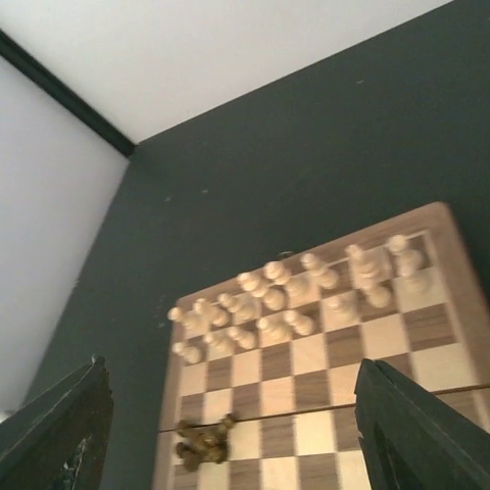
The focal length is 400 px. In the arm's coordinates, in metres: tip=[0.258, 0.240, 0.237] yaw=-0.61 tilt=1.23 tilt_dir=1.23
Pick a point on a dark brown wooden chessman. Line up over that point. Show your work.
Dark brown wooden chessman: at (206, 444)
Where the gripper would land: below the picture
Error right in the picture ~ -0.171 m
Error up in the picture ~ 0.044 m
Picture right, in the arm's axes = (cos(yaw), sin(yaw)) = (cos(-0.61), sin(-0.61)) = (0.820, -0.573)
Picture up, in the arm's axes = (-sin(yaw), cos(yaw)) = (0.573, 0.820)
Move = error right * picture right + error up * picture up = -0.171 * (0.820, -0.573) + 0.044 * (0.573, 0.820) = (-0.115, 0.134) m
Target = tip + move = (0.258, 0.240) + (-0.115, 0.134) = (0.143, 0.374) m
Length of the move = sqrt((-0.115)**2 + 0.134**2) = 0.177 m
Lined up already (within 0.02 m)? 0.177 >= 0.02, so no
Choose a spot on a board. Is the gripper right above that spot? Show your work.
Board: at (437, 336)
Where the gripper would land: below the picture
Error right in the picture ~ 0.018 m
Error up in the picture ~ 0.087 m
Picture right, in the arm's axes = (cos(yaw), sin(yaw)) = (cos(-0.61), sin(-0.61)) = (0.820, -0.573)
Picture up, in the arm's axes = (-sin(yaw), cos(yaw)) = (0.573, 0.820)
Move = error right * picture right + error up * picture up = 0.018 * (0.820, -0.573) + 0.087 * (0.573, 0.820) = (0.065, 0.061) m
Target = tip + move = (0.258, 0.240) + (0.065, 0.061) = (0.323, 0.301) m
Length of the move = sqrt(0.065**2 + 0.061**2) = 0.089 m
Lined up (within 0.02 m)? 0.089 >= 0.02, so no
